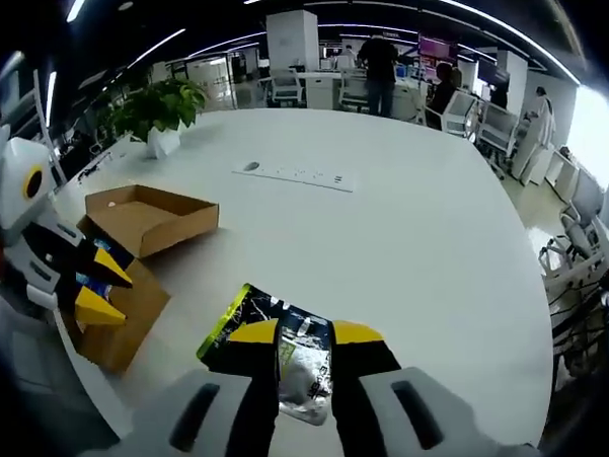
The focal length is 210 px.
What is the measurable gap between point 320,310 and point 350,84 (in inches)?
123.28

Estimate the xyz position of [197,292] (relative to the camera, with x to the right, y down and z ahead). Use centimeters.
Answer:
(-14.9, 8.9, 26.1)

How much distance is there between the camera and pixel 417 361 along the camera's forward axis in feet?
0.595

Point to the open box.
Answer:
(121, 322)

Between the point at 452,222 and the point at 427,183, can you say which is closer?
the point at 452,222

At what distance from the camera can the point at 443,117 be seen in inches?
64.63

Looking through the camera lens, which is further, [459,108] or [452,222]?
[459,108]

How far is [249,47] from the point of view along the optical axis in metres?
3.972

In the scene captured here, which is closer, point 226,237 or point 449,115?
point 226,237

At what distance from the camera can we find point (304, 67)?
4066 millimetres

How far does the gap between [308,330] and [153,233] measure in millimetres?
212

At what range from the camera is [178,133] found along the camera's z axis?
2.208 ft

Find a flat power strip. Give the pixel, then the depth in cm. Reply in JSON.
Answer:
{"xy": [293, 173], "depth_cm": 46.2}

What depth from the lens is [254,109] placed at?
978mm

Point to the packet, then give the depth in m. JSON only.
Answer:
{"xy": [301, 365], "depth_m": 0.193}

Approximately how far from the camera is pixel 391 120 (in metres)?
0.781

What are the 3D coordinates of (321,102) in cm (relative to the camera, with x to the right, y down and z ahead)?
(24.8, -180.0, 267.6)

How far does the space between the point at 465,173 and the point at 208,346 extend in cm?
68.6

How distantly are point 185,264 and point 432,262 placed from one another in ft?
1.236

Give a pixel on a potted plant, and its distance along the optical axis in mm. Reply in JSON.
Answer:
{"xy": [156, 104], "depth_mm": 486}

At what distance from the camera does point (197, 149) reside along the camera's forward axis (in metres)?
0.640
